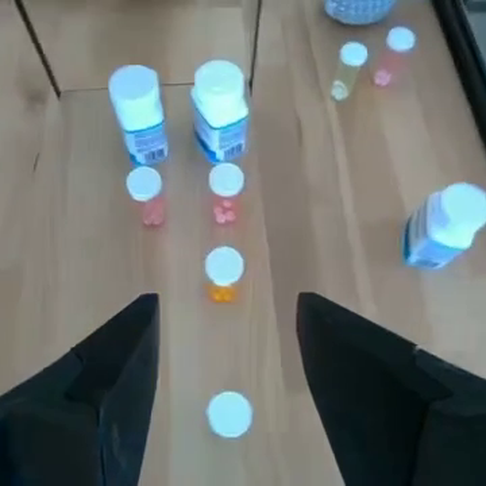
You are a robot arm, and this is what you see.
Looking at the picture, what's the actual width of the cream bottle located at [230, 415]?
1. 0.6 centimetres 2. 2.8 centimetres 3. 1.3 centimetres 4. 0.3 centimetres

2.

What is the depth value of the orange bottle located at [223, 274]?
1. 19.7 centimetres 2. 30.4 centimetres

2.

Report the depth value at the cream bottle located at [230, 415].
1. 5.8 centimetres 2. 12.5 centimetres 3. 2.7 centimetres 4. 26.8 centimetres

4.

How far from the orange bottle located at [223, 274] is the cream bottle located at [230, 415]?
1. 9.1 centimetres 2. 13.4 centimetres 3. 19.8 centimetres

1.

